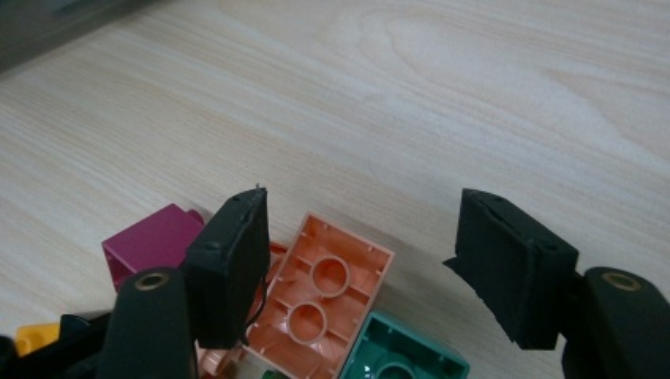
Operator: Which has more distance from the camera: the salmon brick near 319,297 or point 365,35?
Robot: Point 365,35.
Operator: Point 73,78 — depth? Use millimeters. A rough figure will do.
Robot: Approximately 178 mm.
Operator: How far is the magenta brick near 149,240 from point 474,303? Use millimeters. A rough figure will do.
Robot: Approximately 117 mm.
